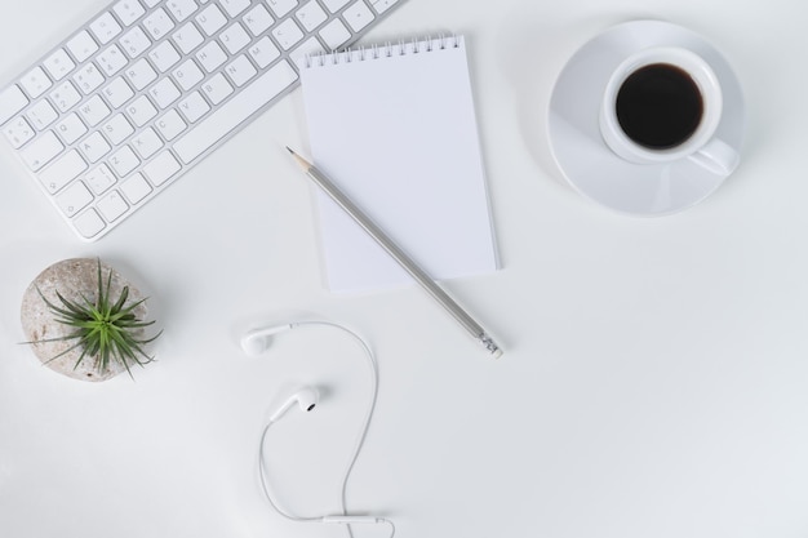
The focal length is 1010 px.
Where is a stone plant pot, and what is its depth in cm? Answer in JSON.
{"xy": [74, 290], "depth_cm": 63.6}
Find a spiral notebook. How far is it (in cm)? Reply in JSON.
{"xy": [399, 160], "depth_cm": 64.8}
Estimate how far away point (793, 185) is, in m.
0.644
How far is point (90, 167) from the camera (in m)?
0.650
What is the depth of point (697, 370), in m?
0.651
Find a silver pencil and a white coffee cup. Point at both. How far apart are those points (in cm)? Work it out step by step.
Silver pencil: pixel (398, 254), depth ≈ 64.1 cm
White coffee cup: pixel (688, 139), depth ≈ 59.7 cm
Offset in the image plane ≈ 18.4 cm
Depth offset = 64.1 - 59.7 = 4.4 cm
Total distance = √(offset in the image plane² + depth offset²) = √(18.4² + 4.4²) = 18.9 cm
